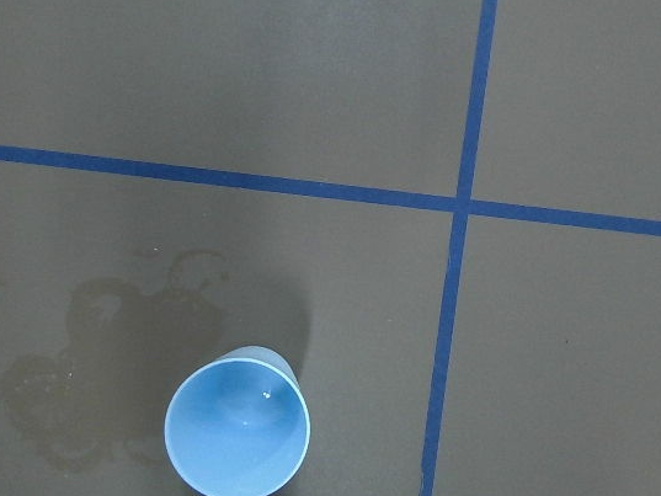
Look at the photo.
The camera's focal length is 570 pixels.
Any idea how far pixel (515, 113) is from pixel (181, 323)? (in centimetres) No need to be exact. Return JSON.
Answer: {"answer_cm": 26}
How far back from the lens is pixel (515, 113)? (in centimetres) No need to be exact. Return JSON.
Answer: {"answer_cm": 38}
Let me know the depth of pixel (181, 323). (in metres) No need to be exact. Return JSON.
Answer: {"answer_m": 0.38}
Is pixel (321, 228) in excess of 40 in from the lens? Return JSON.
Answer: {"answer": false}
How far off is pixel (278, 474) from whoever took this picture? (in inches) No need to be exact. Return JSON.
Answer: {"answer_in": 12}
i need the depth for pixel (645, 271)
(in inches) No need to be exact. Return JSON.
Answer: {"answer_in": 15}
